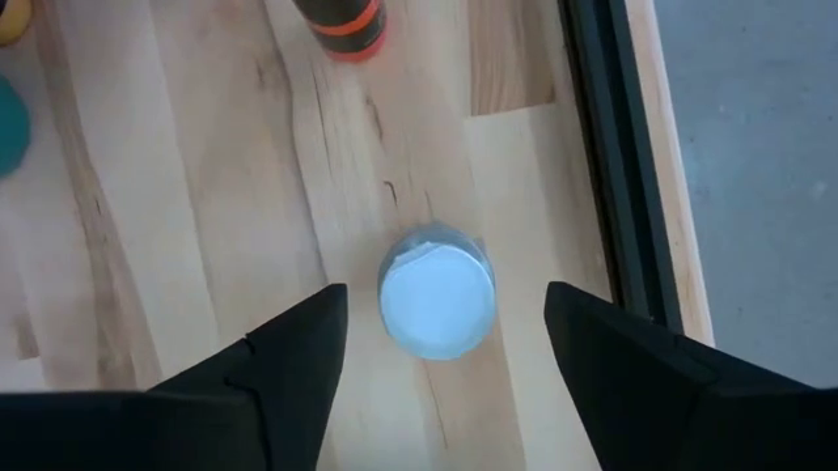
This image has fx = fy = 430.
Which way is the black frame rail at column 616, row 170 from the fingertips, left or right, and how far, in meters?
Around 0.071 m to the right.
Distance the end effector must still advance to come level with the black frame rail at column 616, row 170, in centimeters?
7.7 cm more.
